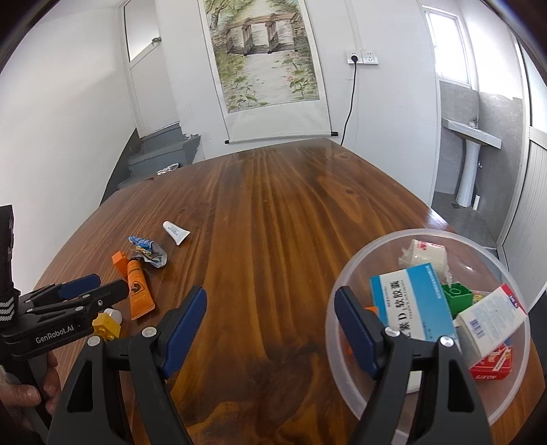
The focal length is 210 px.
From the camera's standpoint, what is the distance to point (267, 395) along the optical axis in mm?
132

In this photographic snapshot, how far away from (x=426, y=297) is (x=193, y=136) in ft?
5.897

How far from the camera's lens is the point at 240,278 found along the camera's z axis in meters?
0.243

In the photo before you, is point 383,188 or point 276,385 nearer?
point 276,385

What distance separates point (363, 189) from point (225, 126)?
4.295 ft

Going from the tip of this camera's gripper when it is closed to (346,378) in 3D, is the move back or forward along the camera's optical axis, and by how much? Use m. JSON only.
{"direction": "back", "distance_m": 0.025}

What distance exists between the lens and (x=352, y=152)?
558mm

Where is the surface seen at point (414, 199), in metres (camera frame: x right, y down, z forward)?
(0.263, -0.063, 0.311)

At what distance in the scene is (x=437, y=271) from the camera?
0.153 meters

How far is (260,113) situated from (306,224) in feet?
3.879

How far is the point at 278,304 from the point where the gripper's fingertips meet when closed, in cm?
8.4

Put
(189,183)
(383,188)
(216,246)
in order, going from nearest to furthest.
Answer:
(216,246) → (383,188) → (189,183)

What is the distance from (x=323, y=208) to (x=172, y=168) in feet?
4.900

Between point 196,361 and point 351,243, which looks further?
point 351,243

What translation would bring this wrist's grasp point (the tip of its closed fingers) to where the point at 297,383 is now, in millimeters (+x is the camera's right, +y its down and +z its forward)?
(22, 82, 7)

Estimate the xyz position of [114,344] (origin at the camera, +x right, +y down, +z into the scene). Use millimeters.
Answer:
(-66, 47, 62)

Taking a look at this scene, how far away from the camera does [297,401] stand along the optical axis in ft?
0.407

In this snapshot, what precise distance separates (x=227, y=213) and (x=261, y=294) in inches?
7.90

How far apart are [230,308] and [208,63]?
158.5 cm

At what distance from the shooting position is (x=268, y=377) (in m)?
0.145

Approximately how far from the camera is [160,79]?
4.413ft

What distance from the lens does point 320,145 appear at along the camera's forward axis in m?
0.664

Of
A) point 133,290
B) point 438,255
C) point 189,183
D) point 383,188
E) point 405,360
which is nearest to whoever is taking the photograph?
point 405,360

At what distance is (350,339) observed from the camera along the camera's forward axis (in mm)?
85

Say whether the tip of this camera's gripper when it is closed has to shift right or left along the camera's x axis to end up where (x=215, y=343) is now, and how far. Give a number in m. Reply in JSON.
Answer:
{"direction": "left", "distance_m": 0.052}

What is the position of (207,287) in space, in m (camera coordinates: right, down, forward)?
(-0.073, 0.063, 0.240)

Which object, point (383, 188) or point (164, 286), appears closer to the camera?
point (164, 286)
